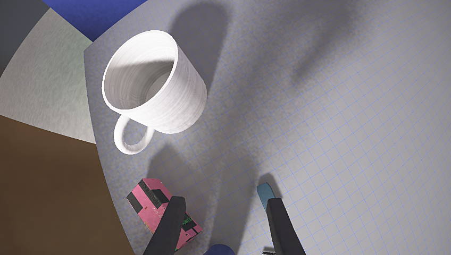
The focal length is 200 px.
[request] how far left or right do the fingers have to go to be in line with the mug at (144,79)
[reply] left: 110 mm
[request] how far left or right do the fingers have to go to be in line with the bolt at (268,253)
[reply] right: 45 mm
[request] how far left or right do the fingers have to go to be in line with the USB stick at (265,194)
[reply] right: 39 mm
[request] how far left or right do the fingers have to go to be in line with the box at (154,206)
[reply] left: 75 mm
[request] how far left or right do the fingers have to go to be in line with the spot at (123,27)
[reply] left: 204 mm
[request] how far left or right do the fingers have to go to be in line with the spot at (417,149)
[reply] right: 236 mm
[request] Looking down the gripper's axis, how far ahead of the tips is the box at (154,206)?
[reply] around 51 mm
[request] Would the gripper have to move left or right to meet the spot at (296,178)?
[reply] right
